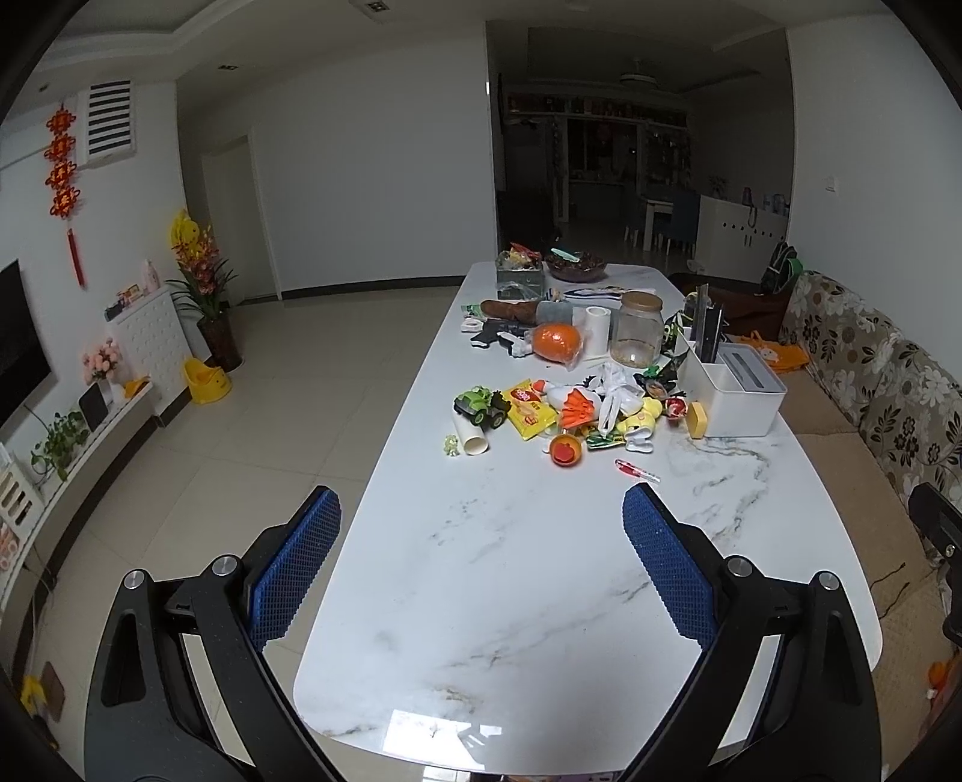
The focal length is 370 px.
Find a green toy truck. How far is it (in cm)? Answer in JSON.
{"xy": [480, 409], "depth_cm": 58.1}
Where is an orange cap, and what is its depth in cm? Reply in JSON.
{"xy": [567, 450], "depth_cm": 54.8}
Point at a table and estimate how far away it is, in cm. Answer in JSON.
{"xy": [541, 601], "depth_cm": 37.7}
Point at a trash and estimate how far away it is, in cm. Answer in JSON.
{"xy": [578, 415], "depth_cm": 56.8}
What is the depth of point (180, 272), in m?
1.880
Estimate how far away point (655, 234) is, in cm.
456.3
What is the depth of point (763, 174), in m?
2.706
